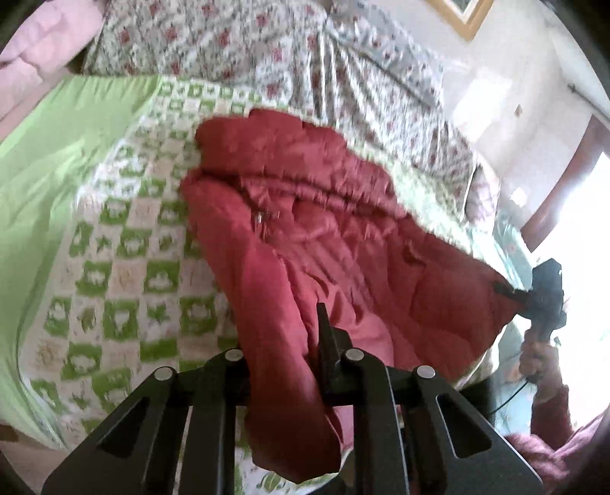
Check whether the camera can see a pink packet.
No.
Can you see whether the green-and-white checked quilt at column 126, row 267 or the surface at column 279, row 236 is farther from the camera?
The surface at column 279, row 236.
Locate a red padded jacket with one point.
column 305, row 213
how far is the surface at column 428, row 373 from the surface at column 221, row 301 in real life
21.7 cm.
